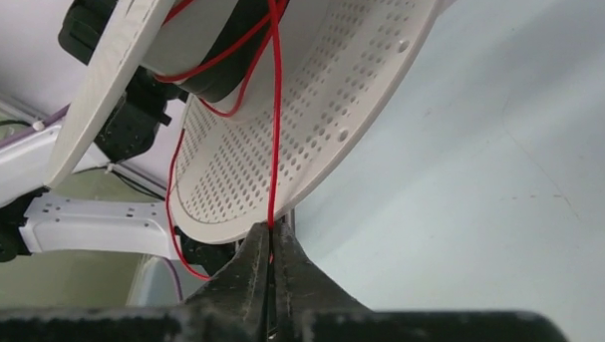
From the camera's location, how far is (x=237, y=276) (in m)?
0.09

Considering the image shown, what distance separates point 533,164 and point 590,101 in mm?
69

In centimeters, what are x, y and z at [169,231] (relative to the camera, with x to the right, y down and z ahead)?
(-16.3, 7.4, 51.4)

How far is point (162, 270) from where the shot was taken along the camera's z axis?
0.94m

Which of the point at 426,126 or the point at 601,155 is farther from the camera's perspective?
the point at 426,126

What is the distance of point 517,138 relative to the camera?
1.377 feet

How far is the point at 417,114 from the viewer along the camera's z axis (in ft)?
1.82

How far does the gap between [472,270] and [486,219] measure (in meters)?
0.05

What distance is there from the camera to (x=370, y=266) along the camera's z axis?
0.47m

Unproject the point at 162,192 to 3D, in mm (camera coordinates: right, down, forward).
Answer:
(-302, 47, 905)

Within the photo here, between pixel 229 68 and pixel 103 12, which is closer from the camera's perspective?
pixel 229 68

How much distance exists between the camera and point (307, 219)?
61.2cm

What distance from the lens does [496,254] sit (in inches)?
14.60

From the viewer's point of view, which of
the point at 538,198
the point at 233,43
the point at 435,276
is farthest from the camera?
the point at 435,276

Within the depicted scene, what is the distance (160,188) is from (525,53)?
0.71 m

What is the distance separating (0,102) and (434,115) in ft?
2.43

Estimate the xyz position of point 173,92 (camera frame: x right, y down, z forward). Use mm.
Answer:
(-127, -77, 415)

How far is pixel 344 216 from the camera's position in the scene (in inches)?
21.76

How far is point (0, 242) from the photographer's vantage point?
47.7cm

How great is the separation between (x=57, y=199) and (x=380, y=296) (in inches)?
16.03

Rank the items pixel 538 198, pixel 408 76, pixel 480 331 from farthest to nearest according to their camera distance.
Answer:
pixel 408 76, pixel 538 198, pixel 480 331

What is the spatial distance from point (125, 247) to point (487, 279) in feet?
1.34

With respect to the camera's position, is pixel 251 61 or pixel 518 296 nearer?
pixel 251 61
